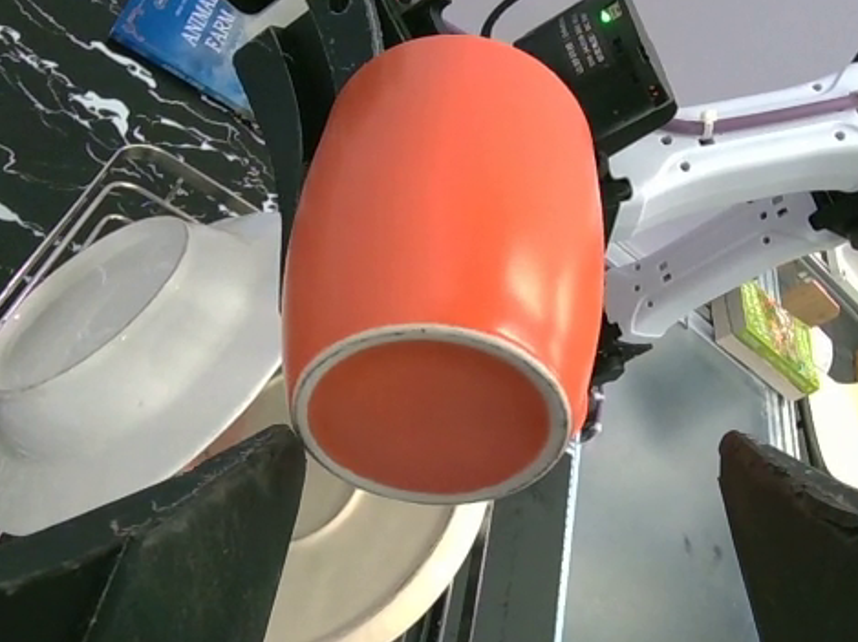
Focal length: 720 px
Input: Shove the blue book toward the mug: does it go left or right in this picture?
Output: Right
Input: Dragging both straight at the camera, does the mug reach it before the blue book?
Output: Yes
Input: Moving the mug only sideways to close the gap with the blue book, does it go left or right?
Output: Left
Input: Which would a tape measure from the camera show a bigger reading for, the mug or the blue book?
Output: The blue book
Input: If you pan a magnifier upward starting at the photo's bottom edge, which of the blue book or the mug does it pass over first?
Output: The mug
